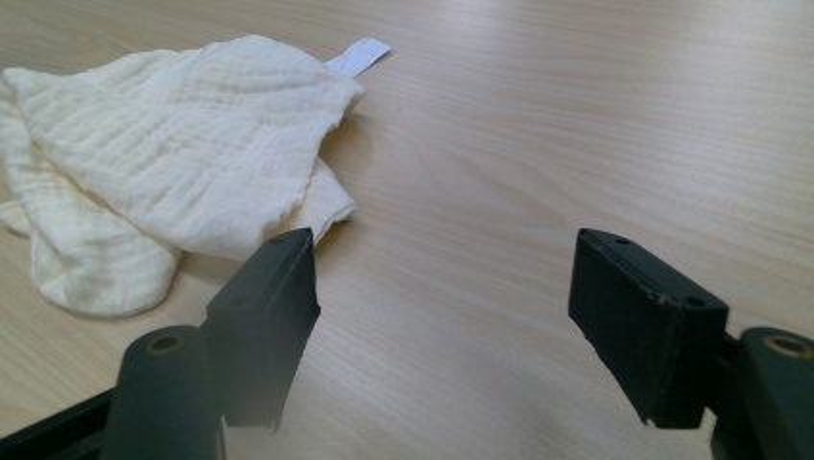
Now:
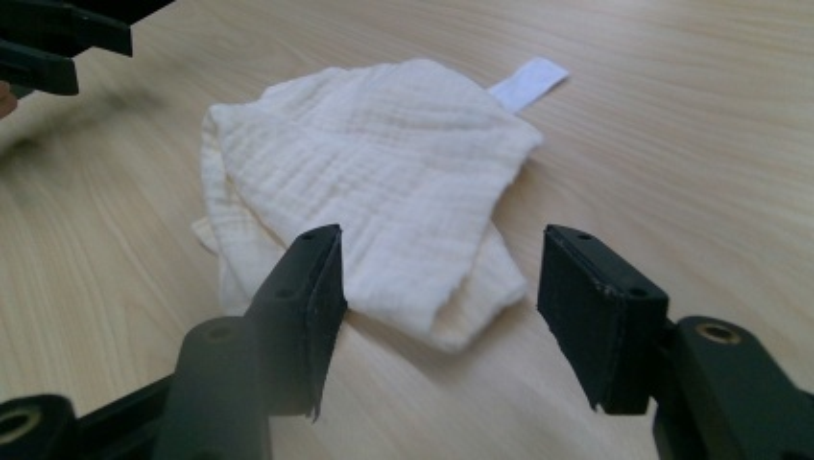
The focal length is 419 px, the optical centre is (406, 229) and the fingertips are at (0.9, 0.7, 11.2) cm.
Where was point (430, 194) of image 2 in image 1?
[263, 144]
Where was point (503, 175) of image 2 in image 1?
[329, 118]
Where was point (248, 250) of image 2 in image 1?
[63, 212]
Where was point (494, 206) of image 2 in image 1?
[321, 142]
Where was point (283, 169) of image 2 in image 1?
[101, 131]
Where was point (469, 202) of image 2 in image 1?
[298, 143]
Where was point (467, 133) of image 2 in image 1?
[296, 90]
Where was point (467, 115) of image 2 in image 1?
[295, 75]
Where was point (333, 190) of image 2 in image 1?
[162, 149]
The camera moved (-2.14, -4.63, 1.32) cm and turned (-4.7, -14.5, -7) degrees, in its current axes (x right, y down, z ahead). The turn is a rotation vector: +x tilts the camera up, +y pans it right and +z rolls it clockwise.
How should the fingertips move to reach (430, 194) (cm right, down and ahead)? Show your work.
In image 1: (263, 144)
Lens distortion: small
Corrected for the turn = (263, 144) rotated by (4.7, 14.5, 7) degrees = (385, 102)
Shift in y = 102 - 194 = -92 px
Pixels from centre = 102 - 229 = -127 px
Depth = (focal length * move down - pixels from centre * move ahead) / shift = (419 * (-4.63) - (-127) * 1.32) / (-92) = (-1939.97 - (-167.64)) / (-92) = -1772.33 / (-92) = 19.3 cm
Right of the camera = (x - centre x) * depth / focal length = (430 - 406) * 19.3 / 419 = 1.1 cm
Down from the camera = (y - centre y) * depth / focal length = (194 - 229) * 19.3 / 419 = -1.6 cm
Offset = (right, down, depth) - fingertips = (1.1, -1.6, 19.3) - (0.9, 0.7, 11.2) = (0.2, -2.3, 8.1) cm
Would closing now pinch that exact spot? no
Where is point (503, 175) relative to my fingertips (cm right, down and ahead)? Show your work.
In image 1: (329, 118)
Lens distortion: small
Corrected for the turn = (329, 118) rotated by (4.7, 14.5, 7) degrees = (452, 79)
Shift in y = 79 - 175 = -96 px
Pixels from centre = 79 - 229 = -150 px
Depth = (focal length * move down - pixels from centre * move ahead) / shift = (419 * (-4.63) - (-150) * 1.32) / (-96) = (-1939.97 - (-198)) / (-96) = -1741.97 / (-96) = 18.1 cm
Right of the camera = (x - centre x) * depth / focal length = (503 - 406) * 18.1 / 419 = 4.2 cm
Down from the camera = (y - centre y) * depth / focal length = (175 - 229) * 18.1 / 419 = -2.3 cm
Offset = (right, down, depth) - fingertips = (4.2, -2.3, 18.1) - (0.9, 0.7, 11.2) = (3.3, -3.0, 6.9) cm
Would closing now pinch that exact spot? no
